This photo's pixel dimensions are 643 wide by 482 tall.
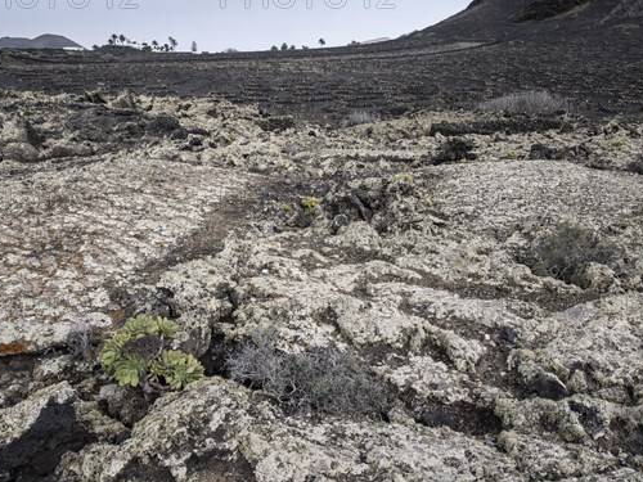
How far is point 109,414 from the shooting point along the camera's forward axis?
3.40m

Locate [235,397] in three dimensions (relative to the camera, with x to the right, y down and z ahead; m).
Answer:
(-0.53, 0.98, 3.25)

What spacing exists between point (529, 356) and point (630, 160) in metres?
6.21

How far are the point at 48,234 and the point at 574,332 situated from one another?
5.03 metres

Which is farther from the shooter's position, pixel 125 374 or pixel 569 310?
pixel 569 310

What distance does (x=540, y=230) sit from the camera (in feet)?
19.1

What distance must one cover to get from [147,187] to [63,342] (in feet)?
11.2

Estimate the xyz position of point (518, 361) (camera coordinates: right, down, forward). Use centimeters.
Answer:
(150, 92, 383)

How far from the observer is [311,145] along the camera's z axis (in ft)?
37.2

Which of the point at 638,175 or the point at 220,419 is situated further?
the point at 638,175

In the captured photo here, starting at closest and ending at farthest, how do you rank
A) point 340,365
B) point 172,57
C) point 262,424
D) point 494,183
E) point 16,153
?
point 262,424, point 340,365, point 494,183, point 16,153, point 172,57

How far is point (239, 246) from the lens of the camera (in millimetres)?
5660

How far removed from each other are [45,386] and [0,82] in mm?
34600

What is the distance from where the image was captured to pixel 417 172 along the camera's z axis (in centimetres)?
859

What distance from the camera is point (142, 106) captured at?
1836 cm

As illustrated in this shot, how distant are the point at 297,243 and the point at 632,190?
4.74 m

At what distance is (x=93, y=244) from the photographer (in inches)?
206

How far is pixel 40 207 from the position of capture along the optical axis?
5830mm

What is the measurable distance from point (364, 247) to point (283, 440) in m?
3.10

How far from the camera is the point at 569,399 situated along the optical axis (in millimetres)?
3311

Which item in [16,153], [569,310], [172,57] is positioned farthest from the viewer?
[172,57]

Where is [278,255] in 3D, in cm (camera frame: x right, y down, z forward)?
(-45, 15, 543)
